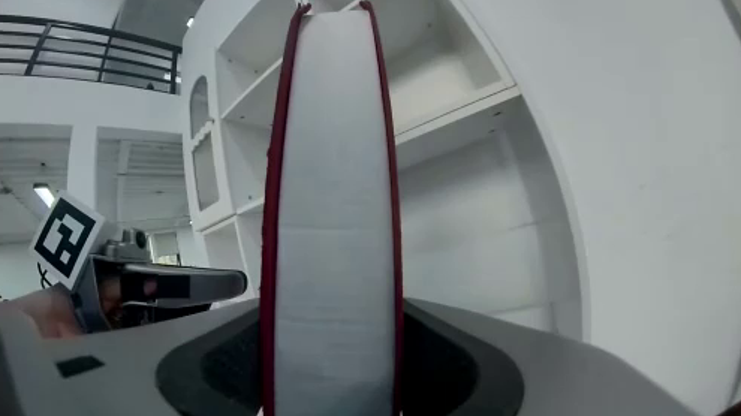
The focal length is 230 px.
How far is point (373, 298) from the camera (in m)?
0.08
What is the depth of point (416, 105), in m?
0.58
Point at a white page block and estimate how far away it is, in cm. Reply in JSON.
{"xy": [336, 240], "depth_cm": 8.4}
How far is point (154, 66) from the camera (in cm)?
197.8
